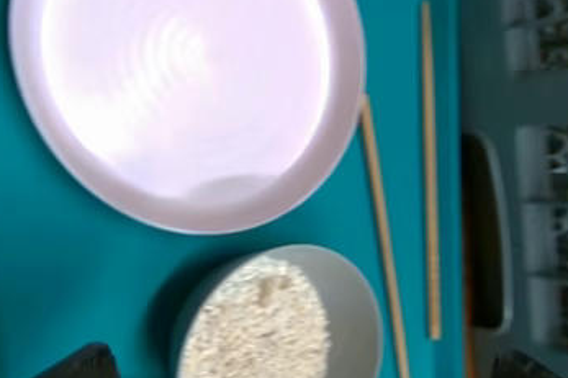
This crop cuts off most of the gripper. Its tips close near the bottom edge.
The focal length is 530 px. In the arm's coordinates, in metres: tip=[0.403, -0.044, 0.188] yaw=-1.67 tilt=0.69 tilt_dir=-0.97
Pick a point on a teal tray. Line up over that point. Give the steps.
Teal tray: at (69, 277)
Going straight down, the gripper lands at: (91, 239)
Error right in the image ≈ -0.010 m
Error up in the image ≈ -0.017 m
Image right, in the arm's axes = (cos(yaw), sin(yaw)) = (cos(-1.67), sin(-1.67)) = (-0.099, -0.995)
Image up, in the arm's axes = (-sin(yaw), cos(yaw)) = (0.995, -0.099)
Move = error right × image right + error up × image up = -0.010 × (-0.099, -0.995) + (-0.017) × (0.995, -0.099) = (-0.016, 0.012) m
Target = tip + move = (0.403, -0.044) + (-0.016, 0.012) = (0.387, -0.032) m
Distance to move = √((-0.016)² + 0.012²) = 0.02000 m
Lined up before moving (within 0.02 m)? 0.02000 ≥ 0.02, so no
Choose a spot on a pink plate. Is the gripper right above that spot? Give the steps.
Pink plate: at (185, 27)
Going straight down, the gripper lands at: (91, 239)
Error right in the image ≈ 0.045 m
Error up in the image ≈ 0.108 m
Image right, in the arm's axes = (cos(yaw), sin(yaw)) = (cos(-1.67), sin(-1.67)) = (-0.099, -0.995)
Image up, in the arm's axes = (-sin(yaw), cos(yaw)) = (0.995, -0.099)
Move = error right × image right + error up × image up = 0.045 × (-0.099, -0.995) + 0.108 × (0.995, -0.099) = (0.103, -0.055) m
Target = tip + move = (0.403, -0.044) + (0.103, -0.055) = (0.506, -0.099) m
Distance to move = √(0.103² + (-0.055)²) = 0.117 m
Lined up (within 0.02 m)? 0.117 ≥ 0.02, so no
